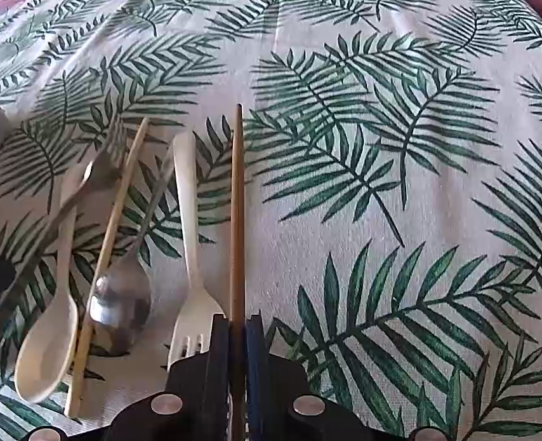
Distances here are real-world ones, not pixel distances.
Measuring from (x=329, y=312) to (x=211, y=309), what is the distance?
0.05 m

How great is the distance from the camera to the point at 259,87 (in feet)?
0.86

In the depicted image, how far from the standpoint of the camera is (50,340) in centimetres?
16.0

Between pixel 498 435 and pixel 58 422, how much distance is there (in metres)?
0.19

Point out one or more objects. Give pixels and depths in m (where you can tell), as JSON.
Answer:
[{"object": "dark chopstick", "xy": [237, 210]}, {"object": "white fork", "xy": [191, 272], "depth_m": 0.181}, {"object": "metal spoon", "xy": [120, 305], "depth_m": 0.162}]

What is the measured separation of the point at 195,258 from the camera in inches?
7.25

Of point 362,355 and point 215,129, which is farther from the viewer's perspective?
point 215,129

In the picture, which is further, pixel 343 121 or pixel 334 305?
pixel 343 121

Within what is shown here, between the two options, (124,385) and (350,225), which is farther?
(350,225)

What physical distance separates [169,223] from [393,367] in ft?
0.43

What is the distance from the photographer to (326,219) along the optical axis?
7.57 inches

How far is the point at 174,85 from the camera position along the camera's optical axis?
0.905 feet

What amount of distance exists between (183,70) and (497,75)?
248mm

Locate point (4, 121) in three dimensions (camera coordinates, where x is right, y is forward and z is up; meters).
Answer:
(-0.225, 0.270, 0.088)

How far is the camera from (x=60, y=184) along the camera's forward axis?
0.750 ft

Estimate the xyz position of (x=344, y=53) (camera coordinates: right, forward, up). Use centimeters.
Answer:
(5.8, 27.8, 12.7)

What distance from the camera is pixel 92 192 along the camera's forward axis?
8.65 inches

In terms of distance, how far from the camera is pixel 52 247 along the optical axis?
200 millimetres
